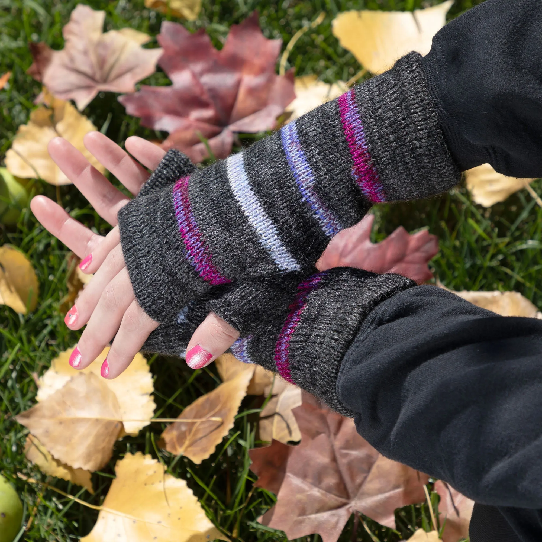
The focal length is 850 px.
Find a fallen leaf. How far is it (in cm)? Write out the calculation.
Pixel: (213, 88)
Opposite edges: (130, 114), (291, 72)
Apparent span = √((291 - 130)² + (114 - 72)²) = 166 px
True span ≈ 12.6 cm
Depth = focal length × true span / apparent span = 850 × 12.6 / 166 = 64.5 cm
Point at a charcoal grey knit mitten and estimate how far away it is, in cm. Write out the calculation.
Pixel: (283, 193)
Opposite edges: (129, 272), (435, 115)
Apparent span = √((435 - 129)² + (272 - 115)²) = 344 px
True span ≈ 19.5 cm
Depth = focal length × true span / apparent span = 850 × 19.5 / 344 = 48.2 cm
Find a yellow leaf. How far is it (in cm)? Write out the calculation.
Pixel: (120, 386)
Opposite edges: (48, 369), (154, 401)
Apparent span = √((154 - 48)² + (401 - 369)²) = 111 px
True span ≈ 7.2 cm
Depth = focal length × true span / apparent span = 850 × 7.2 / 111 = 55.1 cm
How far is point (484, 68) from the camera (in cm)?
44.9
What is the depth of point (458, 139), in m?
0.469
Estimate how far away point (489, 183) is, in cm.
63.1
